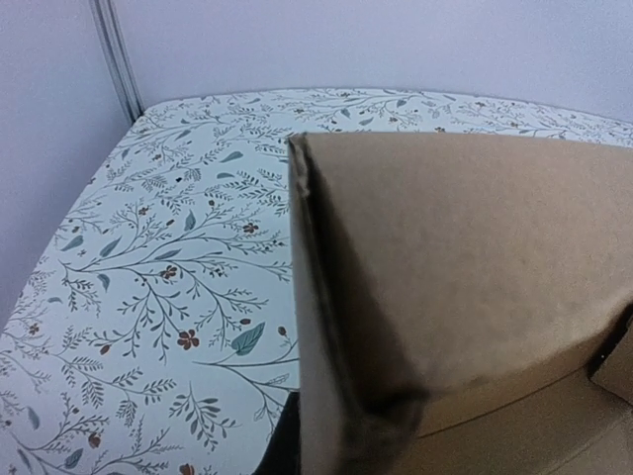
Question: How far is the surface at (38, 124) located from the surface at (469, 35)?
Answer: Close to 26.7 inches.

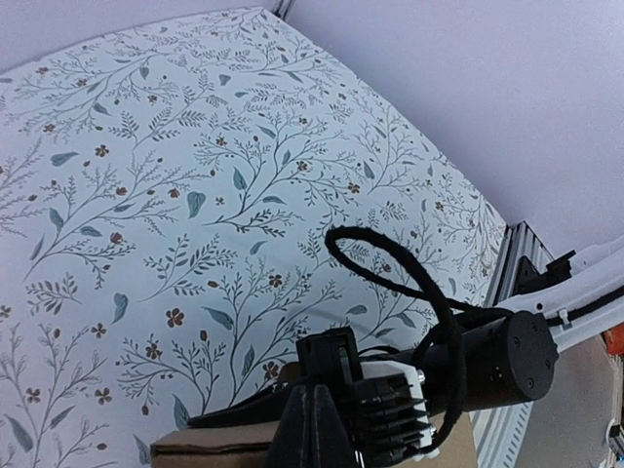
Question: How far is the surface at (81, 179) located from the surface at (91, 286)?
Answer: Close to 4.6 inches.

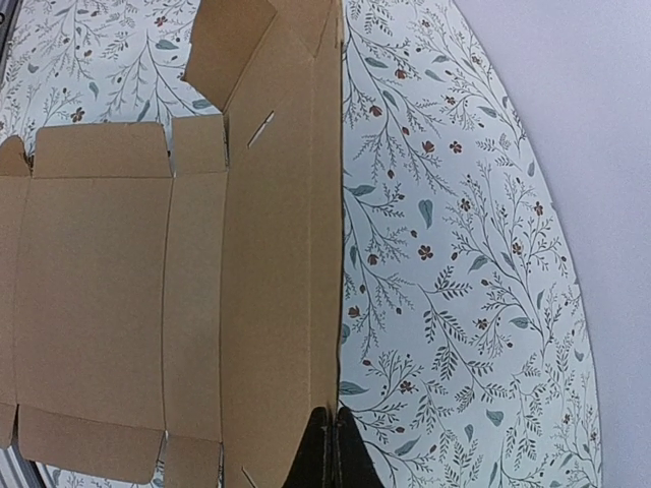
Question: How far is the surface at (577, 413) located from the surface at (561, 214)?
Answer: Close to 11.4 inches.

